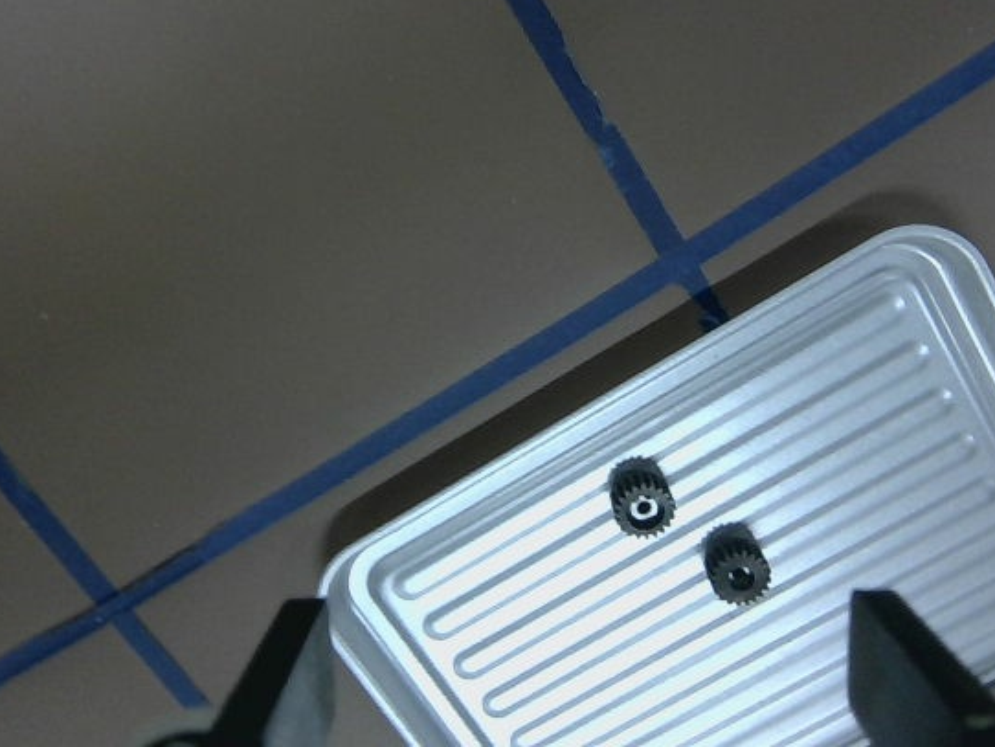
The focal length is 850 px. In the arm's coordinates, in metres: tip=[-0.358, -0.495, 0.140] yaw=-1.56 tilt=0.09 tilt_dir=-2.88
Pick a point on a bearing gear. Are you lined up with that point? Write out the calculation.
Bearing gear: pixel (641, 500)
Spot straight below the gripper: (548, 404)
Offset right in the image ≈ 0.032 m
Offset up in the image ≈ -0.032 m
Image right, in the arm's axes = (cos(yaw), sin(yaw)) = (cos(-1.56), sin(-1.56)) = (0.011, -1.000)
Image up, in the arm's axes = (-sin(yaw), cos(yaw)) = (1.000, 0.011)
Move = offset right · image right + offset up · image up = 0.032 · (0.011, -1.000) + (-0.032) · (1.000, 0.011) = (-0.032, -0.032) m
Target = tip + move = (-0.358, -0.495) + (-0.032, -0.032) = (-0.390, -0.527) m
Length of the move = √((-0.032)² + (-0.032)²) = 0.045 m
Lined up (within 0.02 m)? 0.045 ≥ 0.02, so no
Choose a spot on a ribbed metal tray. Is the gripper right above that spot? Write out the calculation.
Ribbed metal tray: pixel (867, 417)
Spot straight below the gripper: (548, 404)
Offset right in the image ≈ 0.112 m
Offset up in the image ≈ -0.007 m
Image right, in the arm's axes = (cos(yaw), sin(yaw)) = (cos(-1.56), sin(-1.56)) = (0.011, -1.000)
Image up, in the arm's axes = (-sin(yaw), cos(yaw)) = (1.000, 0.011)
Move = offset right · image right + offset up · image up = 0.112 · (0.011, -1.000) + (-0.007) · (1.000, 0.011) = (-0.006, -0.112) m
Target = tip + move = (-0.358, -0.495) + (-0.006, -0.112) = (-0.364, -0.607) m
Length of the move = √((-0.006)² + (-0.112)²) = 0.112 m
Lined up (within 0.02 m)? 0.112 ≥ 0.02, so no
